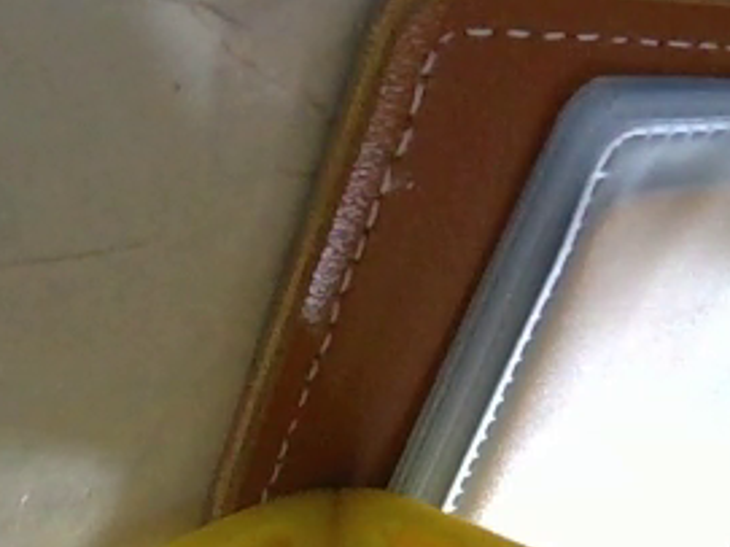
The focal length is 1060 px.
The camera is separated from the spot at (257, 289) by 0.077 metres.
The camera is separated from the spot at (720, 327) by 0.100 metres.
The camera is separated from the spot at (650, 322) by 0.092 metres.
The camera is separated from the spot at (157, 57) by 0.059 metres.
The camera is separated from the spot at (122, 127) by 0.061 metres.
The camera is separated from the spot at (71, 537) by 0.083 metres.
